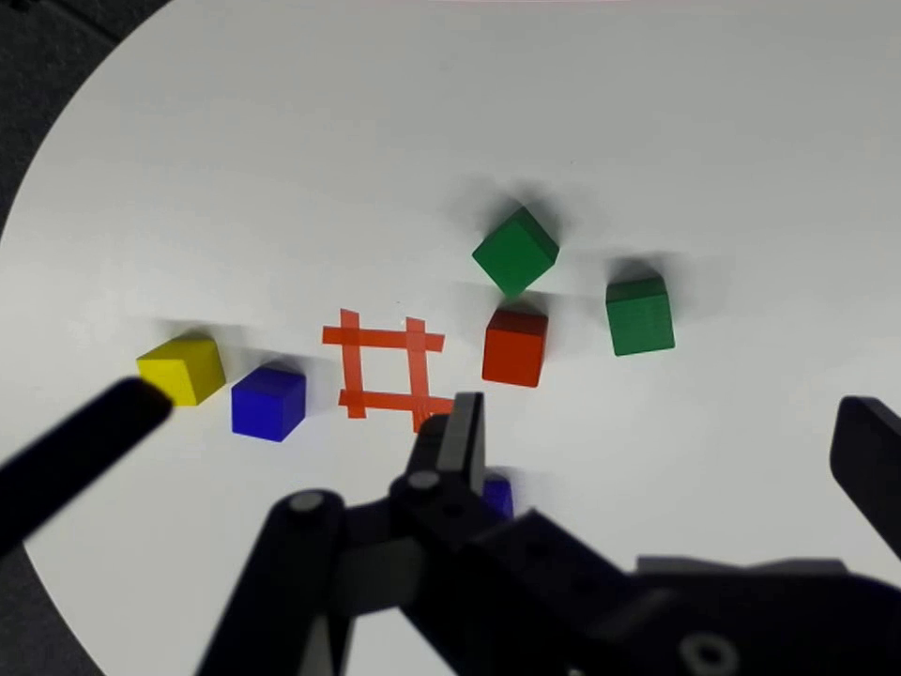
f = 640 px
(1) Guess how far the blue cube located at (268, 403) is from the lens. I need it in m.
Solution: 0.593 m.
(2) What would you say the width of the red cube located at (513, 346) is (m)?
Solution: 0.050 m.
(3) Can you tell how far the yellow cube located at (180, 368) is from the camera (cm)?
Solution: 59.3 cm.
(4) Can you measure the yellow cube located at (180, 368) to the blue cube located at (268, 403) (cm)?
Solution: 8.7 cm.
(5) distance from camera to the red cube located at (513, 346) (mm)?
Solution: 540 mm.
